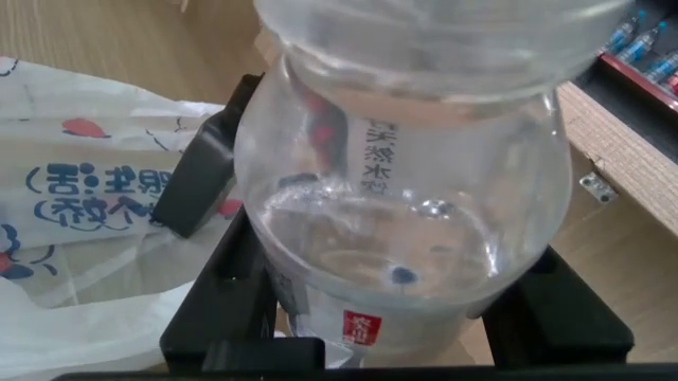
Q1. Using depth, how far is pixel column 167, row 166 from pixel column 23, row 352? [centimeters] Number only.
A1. 20.5

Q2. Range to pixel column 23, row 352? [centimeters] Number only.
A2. 11.5

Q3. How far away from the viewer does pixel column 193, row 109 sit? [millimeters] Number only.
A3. 329

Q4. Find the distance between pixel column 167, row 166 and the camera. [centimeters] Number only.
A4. 30.1

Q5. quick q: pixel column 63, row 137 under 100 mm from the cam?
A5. no

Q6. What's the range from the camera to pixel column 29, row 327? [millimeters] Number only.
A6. 116

